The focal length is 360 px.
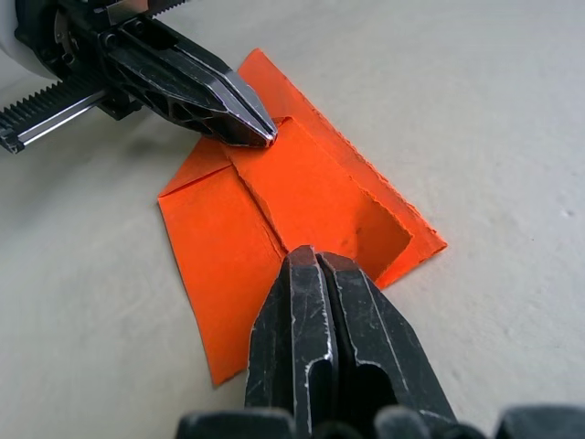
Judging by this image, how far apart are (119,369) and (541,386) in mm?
113

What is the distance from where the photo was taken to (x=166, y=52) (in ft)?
0.430

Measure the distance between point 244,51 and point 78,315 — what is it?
0.146 m

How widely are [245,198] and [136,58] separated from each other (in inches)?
2.62

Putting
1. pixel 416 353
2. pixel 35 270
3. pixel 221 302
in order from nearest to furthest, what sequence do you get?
pixel 416 353
pixel 221 302
pixel 35 270

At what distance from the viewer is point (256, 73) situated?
0.569 ft

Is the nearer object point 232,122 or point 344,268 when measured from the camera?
point 344,268

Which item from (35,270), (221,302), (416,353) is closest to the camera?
(416,353)

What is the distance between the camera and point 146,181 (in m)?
0.153

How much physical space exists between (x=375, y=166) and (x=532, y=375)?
0.240 feet

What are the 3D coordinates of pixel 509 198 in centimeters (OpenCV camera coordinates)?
(6.5, -0.5, 10.7)

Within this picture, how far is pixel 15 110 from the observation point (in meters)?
0.136

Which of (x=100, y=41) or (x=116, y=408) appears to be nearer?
(x=116, y=408)

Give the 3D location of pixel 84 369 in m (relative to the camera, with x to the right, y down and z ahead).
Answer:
(-0.065, 0.048, 0.110)

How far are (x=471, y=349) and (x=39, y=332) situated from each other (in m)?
0.136

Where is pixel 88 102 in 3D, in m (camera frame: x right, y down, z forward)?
(-0.084, -0.046, 0.144)

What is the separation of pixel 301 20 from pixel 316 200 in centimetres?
12.0

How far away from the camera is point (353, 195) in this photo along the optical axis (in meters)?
0.120

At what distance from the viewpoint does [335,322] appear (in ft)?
0.219

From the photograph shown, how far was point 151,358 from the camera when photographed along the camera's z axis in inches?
4.22

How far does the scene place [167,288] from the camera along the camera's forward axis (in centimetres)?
12.0

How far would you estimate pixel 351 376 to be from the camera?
0.060 meters
